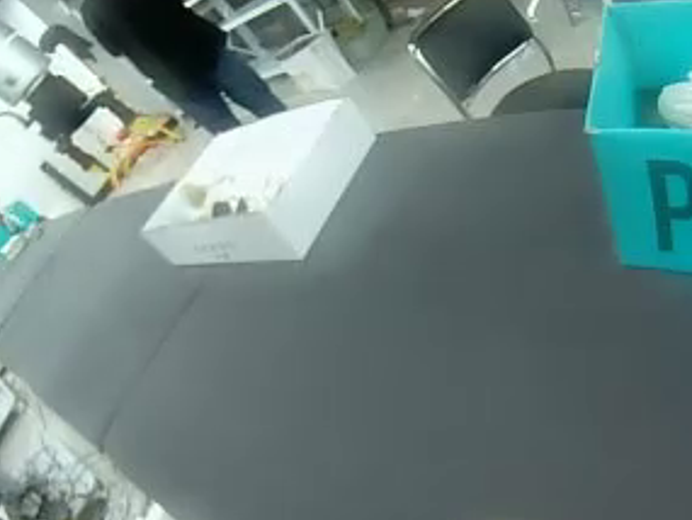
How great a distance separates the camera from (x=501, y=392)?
44.4cm

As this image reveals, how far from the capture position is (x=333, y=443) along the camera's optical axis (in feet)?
1.641

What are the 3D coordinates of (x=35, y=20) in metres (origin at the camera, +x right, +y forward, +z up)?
(-2.912, 4.040, 2.559)

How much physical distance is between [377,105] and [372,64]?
2.378 feet

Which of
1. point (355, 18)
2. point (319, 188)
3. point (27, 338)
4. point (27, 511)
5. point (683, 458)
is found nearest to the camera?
point (683, 458)

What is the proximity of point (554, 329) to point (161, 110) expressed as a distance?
5172 millimetres

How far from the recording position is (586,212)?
1.757 ft

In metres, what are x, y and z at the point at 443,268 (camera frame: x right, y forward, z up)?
(0.113, 0.593, -0.008)

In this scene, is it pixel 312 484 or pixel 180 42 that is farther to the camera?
pixel 180 42

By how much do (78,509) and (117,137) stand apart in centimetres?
399.8

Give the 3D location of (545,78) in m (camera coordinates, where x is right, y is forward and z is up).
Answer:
(0.493, 1.143, 0.457)

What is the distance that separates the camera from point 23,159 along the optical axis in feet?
13.244

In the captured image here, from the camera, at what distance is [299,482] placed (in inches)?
19.11

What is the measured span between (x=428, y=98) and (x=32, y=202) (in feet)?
11.915

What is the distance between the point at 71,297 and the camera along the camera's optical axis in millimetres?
1261

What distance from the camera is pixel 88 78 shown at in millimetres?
4516

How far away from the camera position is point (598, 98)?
0.414 metres

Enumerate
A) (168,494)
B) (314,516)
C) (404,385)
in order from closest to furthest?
(314,516) < (404,385) < (168,494)

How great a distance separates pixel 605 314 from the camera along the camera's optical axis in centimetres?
44.0

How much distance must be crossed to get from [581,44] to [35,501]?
350.4 centimetres

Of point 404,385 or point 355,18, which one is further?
point 355,18

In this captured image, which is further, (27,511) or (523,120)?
(27,511)

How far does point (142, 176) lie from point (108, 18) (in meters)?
2.985
